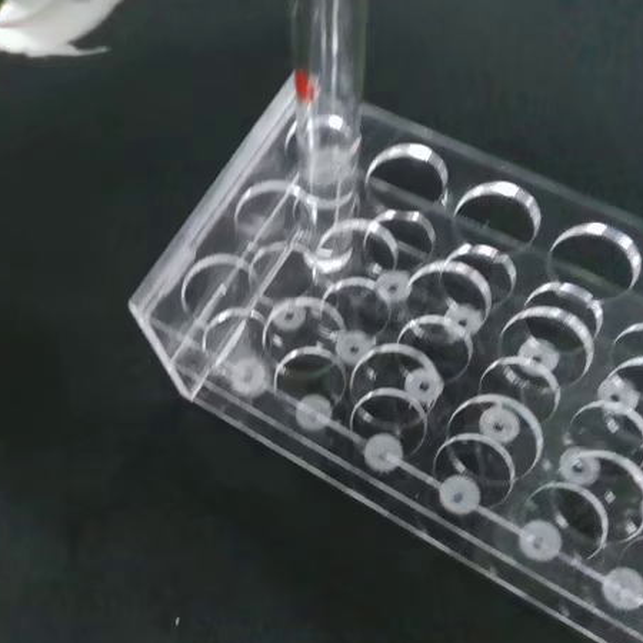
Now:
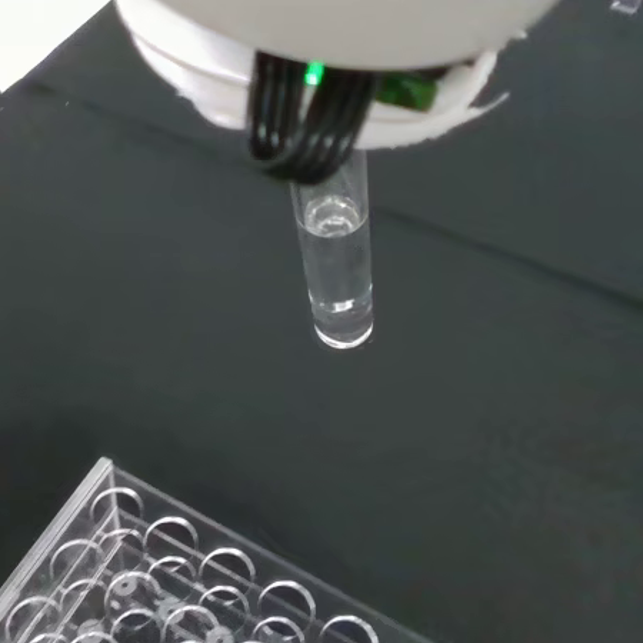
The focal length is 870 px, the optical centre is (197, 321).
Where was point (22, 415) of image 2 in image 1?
[187, 46]
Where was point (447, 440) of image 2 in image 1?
out of view
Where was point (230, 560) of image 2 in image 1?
[494, 206]
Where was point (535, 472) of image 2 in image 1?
out of view
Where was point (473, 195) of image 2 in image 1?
out of view
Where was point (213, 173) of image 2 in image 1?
out of view
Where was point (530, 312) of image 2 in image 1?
out of view
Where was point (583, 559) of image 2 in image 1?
out of view
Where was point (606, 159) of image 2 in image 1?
out of view
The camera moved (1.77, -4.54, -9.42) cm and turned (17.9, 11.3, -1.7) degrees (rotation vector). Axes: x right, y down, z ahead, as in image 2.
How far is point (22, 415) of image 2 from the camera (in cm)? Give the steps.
Same point in image 1: (187, 46)
Lens distortion: small
With the camera's turn undone = (187, 46) rotated by (-17.9, -11.3, 1.7) degrees = (20, 322)
Shift in y = 322 - 415 = -93 px
Pixels from centre = 322 - 321 = 1 px
Depth = (focal length × move down - pixels from centre × move ahead) / shift = (870 × (-4.54) - 1 × (-9.42)) / (-93) = (-3949.8 - (-9.42)) / (-93) = -3940.38 / (-93) = 42.4 cm
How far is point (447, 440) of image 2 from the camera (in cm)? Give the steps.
Same point in image 1: out of view, so can't triangulate
Estimated depth ≈ 42.2 cm
